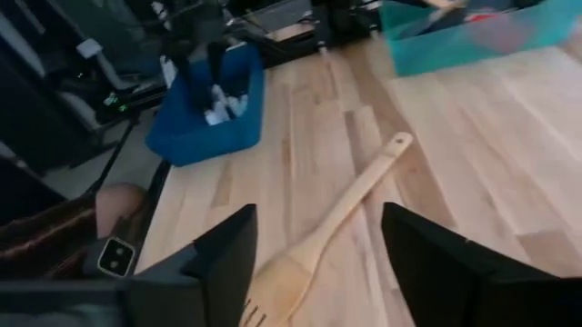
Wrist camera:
The three-part move needed to put the fingertips on the turner at pixel (328, 222) is three centimetres to the right, thirteen centimetres down and twenty centimetres forward.
